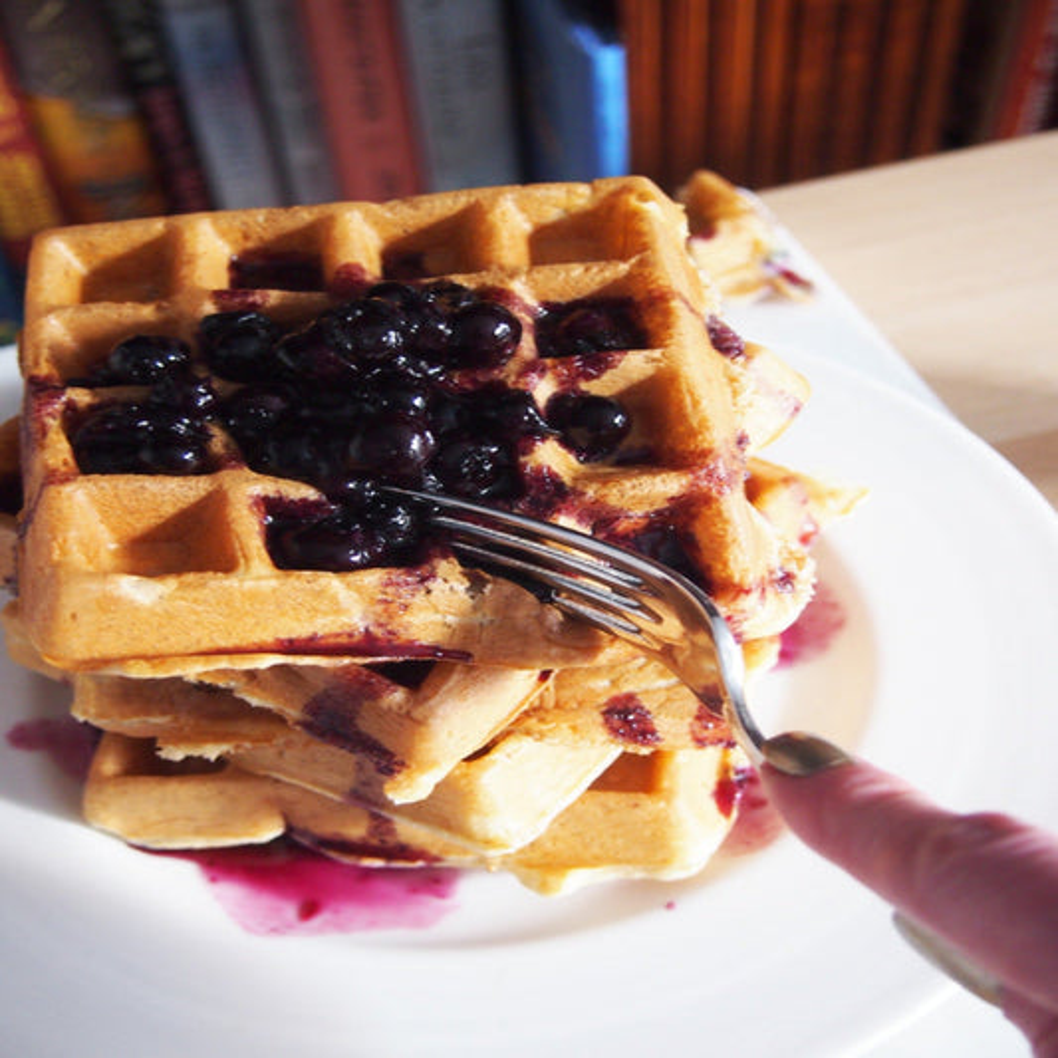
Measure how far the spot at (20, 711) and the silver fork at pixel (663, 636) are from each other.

Approximately 13.6 cm.

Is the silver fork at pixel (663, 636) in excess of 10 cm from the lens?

Yes

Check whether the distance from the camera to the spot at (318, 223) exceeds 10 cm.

Yes

